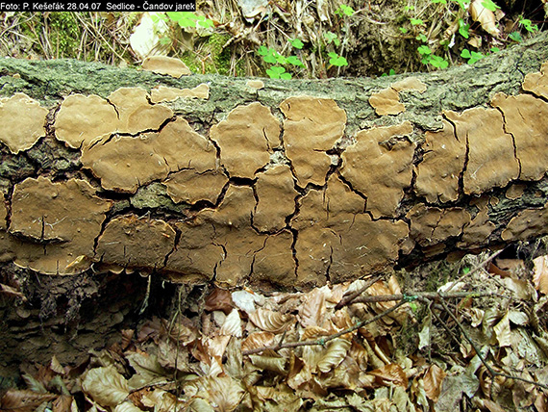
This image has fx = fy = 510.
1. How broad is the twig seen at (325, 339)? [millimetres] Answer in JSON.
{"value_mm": 6}
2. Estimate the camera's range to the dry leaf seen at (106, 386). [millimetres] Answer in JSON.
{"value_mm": 652}
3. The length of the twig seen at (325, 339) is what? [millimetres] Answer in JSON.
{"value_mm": 225}
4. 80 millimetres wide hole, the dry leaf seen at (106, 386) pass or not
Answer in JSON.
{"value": true}
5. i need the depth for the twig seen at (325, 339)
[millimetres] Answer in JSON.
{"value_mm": 686}
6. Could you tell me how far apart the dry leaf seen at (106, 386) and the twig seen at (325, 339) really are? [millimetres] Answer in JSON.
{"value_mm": 290}
